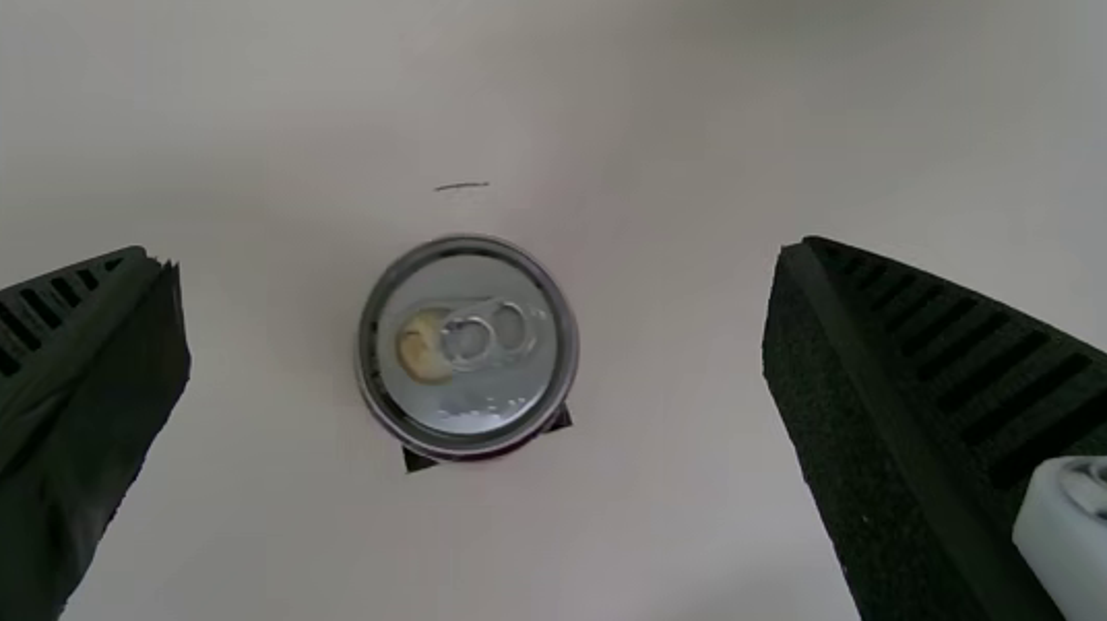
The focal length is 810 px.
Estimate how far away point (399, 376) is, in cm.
33.8
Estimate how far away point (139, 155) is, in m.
0.366
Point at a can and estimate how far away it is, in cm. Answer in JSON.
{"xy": [467, 384], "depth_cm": 33.6}
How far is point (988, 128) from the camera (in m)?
0.399
